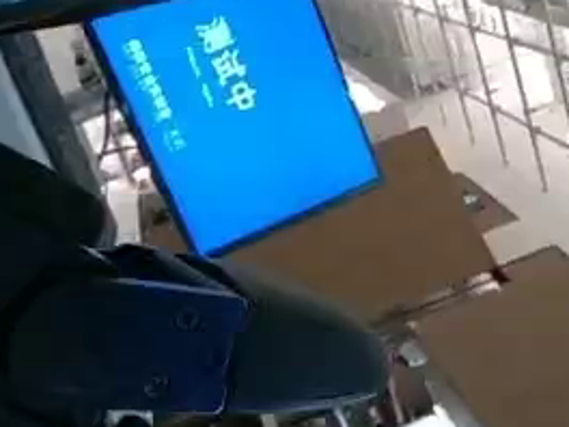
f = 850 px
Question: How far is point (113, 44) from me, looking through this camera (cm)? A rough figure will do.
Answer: Roughly 130 cm from the viewpoint.

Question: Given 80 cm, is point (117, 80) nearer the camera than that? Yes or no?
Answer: no

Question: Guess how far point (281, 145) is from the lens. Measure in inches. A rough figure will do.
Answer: Roughly 56 in from the viewpoint.

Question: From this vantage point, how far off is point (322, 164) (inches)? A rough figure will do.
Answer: It's about 57 in away.

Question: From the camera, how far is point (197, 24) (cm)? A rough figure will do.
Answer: About 132 cm.

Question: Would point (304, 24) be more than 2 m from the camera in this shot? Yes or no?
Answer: no

